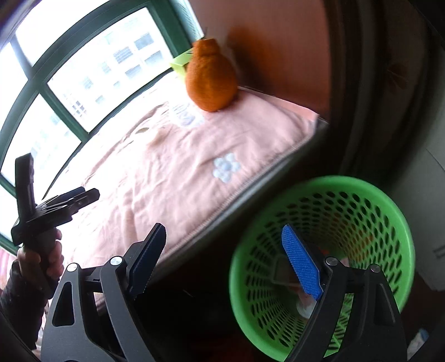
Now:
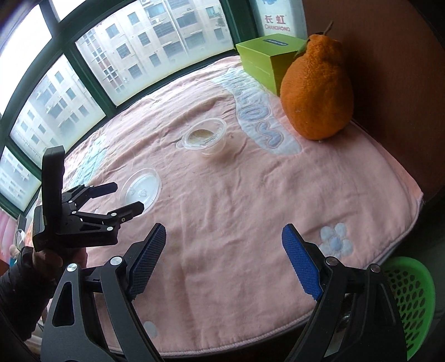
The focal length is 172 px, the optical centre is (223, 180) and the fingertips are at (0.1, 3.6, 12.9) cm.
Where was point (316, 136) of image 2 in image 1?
[212, 107]
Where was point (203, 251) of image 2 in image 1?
[143, 195]
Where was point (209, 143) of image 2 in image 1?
[148, 135]
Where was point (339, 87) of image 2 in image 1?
[213, 68]
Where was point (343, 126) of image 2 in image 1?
[231, 93]
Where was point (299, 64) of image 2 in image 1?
[189, 64]
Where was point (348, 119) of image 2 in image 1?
[232, 87]
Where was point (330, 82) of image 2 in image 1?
[205, 68]
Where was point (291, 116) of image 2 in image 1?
[193, 100]
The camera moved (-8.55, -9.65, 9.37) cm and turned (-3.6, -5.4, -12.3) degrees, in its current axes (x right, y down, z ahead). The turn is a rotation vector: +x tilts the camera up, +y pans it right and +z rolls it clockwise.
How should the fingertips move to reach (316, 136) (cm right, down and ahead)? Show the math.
In image 1: (212, 107)
Lens distortion: too large to triangulate
Depth ≈ 20.1 cm
Right of the camera ≈ 12.4 cm
Down from the camera ≈ -5.9 cm
From the fingertips = (right, down, depth) − fingertips = (12.4, -5.9, 20.1) − (0.1, 3.6, 12.9) = (12.3, -9.5, 7.2) cm
Between the fingers? no
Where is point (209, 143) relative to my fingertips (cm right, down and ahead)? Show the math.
In image 1: (148, 135)
Lens distortion: too large to triangulate
Depth ≈ 23.6 cm
Right of the camera ≈ -2.1 cm
Down from the camera ≈ -5.2 cm
From the fingertips = (right, down, depth) − fingertips = (-2.1, -5.2, 23.6) − (0.1, 3.6, 12.9) = (-2.2, -8.8, 10.7) cm
Between the fingers? no
